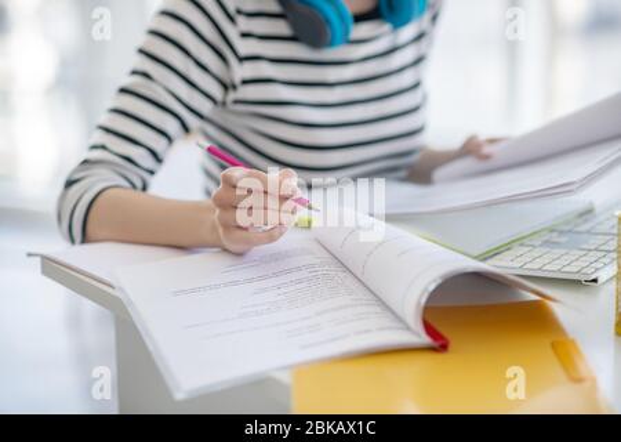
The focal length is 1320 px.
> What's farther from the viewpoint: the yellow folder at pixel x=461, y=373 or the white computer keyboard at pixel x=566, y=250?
the white computer keyboard
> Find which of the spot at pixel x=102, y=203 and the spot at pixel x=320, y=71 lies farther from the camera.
the spot at pixel x=320, y=71
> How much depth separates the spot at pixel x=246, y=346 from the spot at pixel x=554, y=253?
0.22 m
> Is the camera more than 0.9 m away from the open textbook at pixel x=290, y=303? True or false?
true
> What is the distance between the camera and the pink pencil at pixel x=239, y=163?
1.37 m
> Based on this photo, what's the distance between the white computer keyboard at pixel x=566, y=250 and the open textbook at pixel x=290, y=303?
0.32 m
